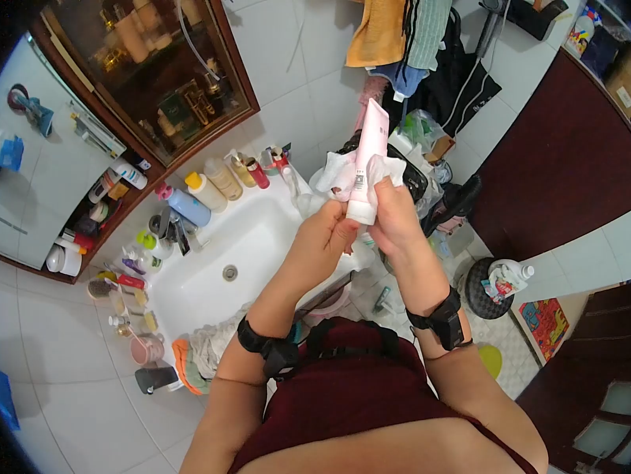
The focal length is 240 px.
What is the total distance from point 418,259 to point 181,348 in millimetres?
755

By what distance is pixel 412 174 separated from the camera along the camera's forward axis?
66.1 centimetres

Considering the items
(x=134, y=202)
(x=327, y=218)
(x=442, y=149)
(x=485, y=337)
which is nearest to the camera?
(x=327, y=218)

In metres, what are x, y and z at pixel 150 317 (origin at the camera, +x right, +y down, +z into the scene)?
(-0.587, 0.273, 0.676)

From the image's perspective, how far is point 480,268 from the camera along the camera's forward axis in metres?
1.02

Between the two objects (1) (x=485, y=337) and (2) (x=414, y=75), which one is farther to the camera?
(1) (x=485, y=337)

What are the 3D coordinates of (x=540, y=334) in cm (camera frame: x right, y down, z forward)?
(147.3, 63.7, 97.7)

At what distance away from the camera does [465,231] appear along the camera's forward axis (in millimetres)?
1134

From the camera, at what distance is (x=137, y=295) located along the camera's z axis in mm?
701

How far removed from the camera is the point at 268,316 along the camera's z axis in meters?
0.28

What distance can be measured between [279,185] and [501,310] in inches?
47.83

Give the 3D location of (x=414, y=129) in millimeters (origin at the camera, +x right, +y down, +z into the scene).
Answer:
(364, -403, 791)

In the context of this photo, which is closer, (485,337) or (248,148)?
(248,148)

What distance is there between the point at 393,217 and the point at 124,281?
88.5 centimetres

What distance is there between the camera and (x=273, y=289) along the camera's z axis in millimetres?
291

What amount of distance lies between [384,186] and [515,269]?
0.97 metres

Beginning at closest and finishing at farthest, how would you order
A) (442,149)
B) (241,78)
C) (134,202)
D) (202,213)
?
(241,78), (134,202), (202,213), (442,149)

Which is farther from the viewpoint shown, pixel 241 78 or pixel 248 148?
pixel 248 148

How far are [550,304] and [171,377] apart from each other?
83.70 inches

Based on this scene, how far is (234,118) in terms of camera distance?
0.49 meters

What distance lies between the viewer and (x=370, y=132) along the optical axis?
248 millimetres

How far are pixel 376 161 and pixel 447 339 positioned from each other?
23.7 centimetres

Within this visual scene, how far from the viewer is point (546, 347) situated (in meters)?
0.92
